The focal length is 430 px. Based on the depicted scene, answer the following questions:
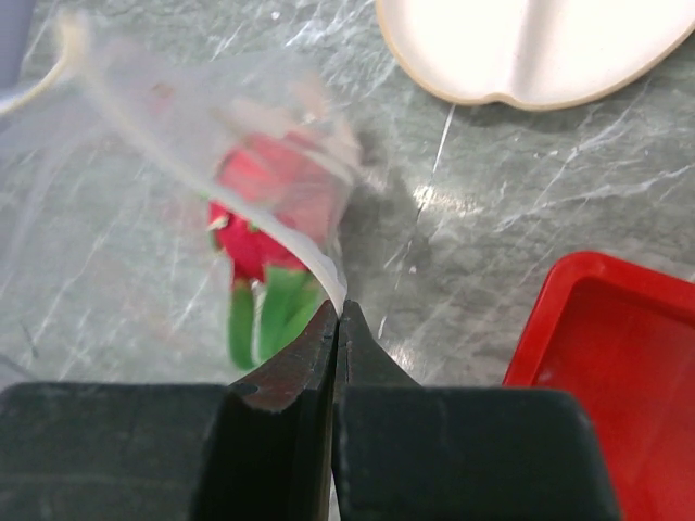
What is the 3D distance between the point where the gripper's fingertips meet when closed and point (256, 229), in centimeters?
14.1

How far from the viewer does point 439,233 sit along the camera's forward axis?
0.324m

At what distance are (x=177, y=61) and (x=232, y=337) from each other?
28.9 centimetres

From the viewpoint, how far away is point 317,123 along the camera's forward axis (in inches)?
13.73

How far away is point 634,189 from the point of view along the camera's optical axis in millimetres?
280

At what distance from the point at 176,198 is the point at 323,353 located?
14.36 inches

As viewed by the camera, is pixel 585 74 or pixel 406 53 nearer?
pixel 585 74

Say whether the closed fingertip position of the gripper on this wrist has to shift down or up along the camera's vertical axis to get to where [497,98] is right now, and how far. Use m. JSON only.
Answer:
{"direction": "up", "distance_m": 0.124}

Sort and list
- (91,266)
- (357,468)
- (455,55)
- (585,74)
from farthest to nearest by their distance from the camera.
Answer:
(91,266) > (455,55) > (585,74) > (357,468)

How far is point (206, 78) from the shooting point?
0.398m

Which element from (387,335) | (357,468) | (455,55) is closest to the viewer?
(357,468)

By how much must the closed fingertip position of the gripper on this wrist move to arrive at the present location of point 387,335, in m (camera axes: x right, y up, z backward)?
(0.030, -0.043, -0.188)

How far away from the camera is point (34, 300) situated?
1.571ft

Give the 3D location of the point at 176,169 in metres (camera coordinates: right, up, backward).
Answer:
(-0.169, 0.083, -0.400)

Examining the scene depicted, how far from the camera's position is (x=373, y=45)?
344 mm

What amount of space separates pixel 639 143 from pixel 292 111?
258 mm

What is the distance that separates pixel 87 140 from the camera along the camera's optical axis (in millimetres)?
452

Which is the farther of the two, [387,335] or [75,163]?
[75,163]

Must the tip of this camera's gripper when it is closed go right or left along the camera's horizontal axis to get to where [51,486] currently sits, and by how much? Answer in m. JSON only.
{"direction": "left", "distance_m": 0.016}

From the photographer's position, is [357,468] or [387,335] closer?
[357,468]

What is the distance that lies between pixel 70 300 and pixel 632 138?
54.1 cm

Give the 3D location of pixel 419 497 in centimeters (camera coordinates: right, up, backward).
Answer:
(0.4, -1.6, -2.9)

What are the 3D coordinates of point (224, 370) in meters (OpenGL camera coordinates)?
(-0.120, -0.103, -0.389)

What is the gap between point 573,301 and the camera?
287 mm

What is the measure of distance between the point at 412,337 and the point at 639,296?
0.156m

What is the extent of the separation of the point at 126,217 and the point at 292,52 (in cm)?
23.4

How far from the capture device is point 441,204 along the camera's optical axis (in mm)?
324
